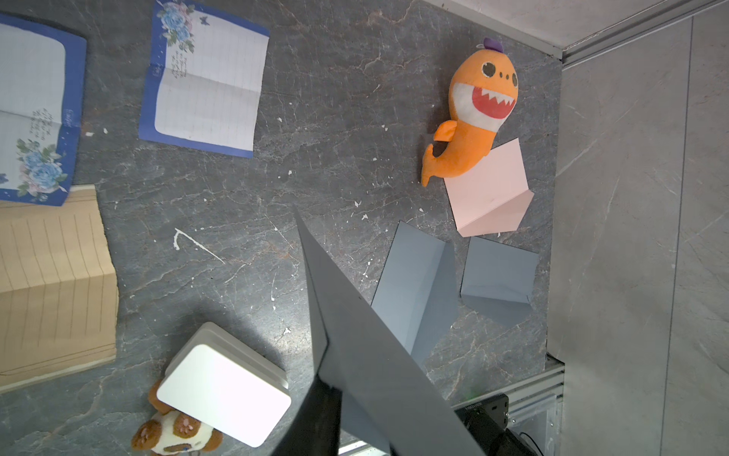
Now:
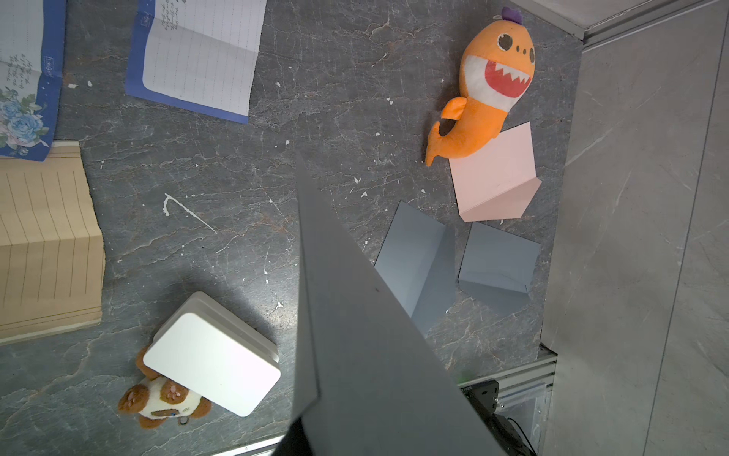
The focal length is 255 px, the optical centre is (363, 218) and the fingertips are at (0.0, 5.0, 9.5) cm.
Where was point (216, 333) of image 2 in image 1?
[227, 363]
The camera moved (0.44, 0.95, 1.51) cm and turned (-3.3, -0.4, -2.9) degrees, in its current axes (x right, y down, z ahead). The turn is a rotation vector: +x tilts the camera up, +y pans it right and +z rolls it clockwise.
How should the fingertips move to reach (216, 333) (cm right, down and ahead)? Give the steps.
In image 1: (227, 363)
Lens distortion: small, but non-square pixels can throw off triangulation
Depth ≈ 29.1 cm
Right of the camera ≈ -16.8 cm
Down from the camera ≈ 12.4 cm
Offset = (right, down, depth) - fingertips = (-16.8, 12.4, 29.1) - (0.0, 5.0, 9.5) = (-16.8, 7.4, 19.6) cm
Between the fingers? no
